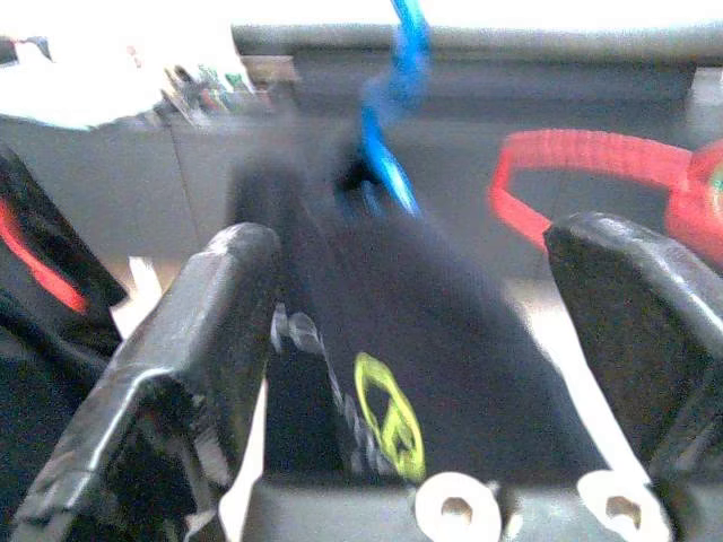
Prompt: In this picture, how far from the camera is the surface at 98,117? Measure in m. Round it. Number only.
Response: 0.95

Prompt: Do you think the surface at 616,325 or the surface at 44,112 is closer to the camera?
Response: surface at 616,325

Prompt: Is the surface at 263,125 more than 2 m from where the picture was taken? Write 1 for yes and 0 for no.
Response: 0

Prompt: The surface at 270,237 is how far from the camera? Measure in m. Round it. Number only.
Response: 0.09

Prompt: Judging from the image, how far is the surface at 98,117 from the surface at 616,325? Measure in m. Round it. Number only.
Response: 1.10

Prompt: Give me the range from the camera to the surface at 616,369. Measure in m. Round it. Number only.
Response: 0.08

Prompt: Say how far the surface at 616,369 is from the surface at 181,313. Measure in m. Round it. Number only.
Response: 0.07

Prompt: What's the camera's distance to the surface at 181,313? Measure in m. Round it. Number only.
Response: 0.06

